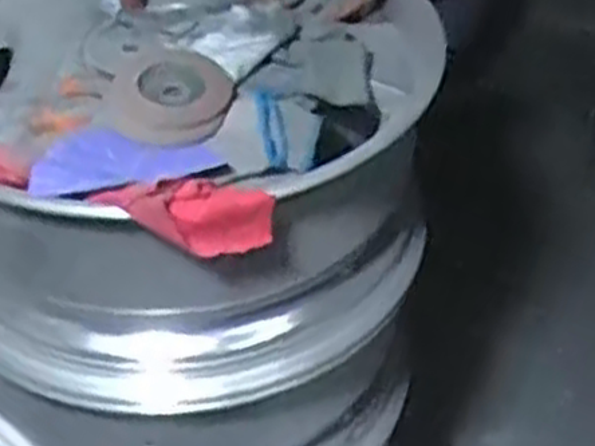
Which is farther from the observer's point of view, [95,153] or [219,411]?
[219,411]

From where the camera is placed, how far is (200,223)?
70.3cm

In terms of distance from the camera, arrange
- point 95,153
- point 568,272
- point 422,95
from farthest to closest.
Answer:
point 568,272 > point 422,95 > point 95,153

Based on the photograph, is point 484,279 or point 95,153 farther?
point 484,279

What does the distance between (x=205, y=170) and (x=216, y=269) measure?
0.079 meters

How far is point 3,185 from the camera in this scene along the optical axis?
73.0 cm

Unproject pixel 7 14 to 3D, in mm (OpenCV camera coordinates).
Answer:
(-279, -201, 946)

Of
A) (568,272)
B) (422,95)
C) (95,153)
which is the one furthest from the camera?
(568,272)

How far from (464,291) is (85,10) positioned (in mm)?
1216

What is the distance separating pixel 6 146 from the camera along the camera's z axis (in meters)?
0.763

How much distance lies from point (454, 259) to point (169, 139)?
1.272m

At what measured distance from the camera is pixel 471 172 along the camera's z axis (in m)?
1.918

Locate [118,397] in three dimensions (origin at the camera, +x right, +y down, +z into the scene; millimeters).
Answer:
(-156, 152, 871)

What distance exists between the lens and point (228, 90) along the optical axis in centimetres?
80.9

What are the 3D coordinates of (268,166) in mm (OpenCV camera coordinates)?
(-23, -44, 772)

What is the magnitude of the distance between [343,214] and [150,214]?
17.9cm

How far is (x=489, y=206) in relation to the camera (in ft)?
6.379

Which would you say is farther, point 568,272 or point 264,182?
point 568,272

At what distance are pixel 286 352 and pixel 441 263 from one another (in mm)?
1148

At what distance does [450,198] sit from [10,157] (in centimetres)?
128.9

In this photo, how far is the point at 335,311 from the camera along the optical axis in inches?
34.21

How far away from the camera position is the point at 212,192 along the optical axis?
0.716 metres

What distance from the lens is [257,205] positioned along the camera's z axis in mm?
719
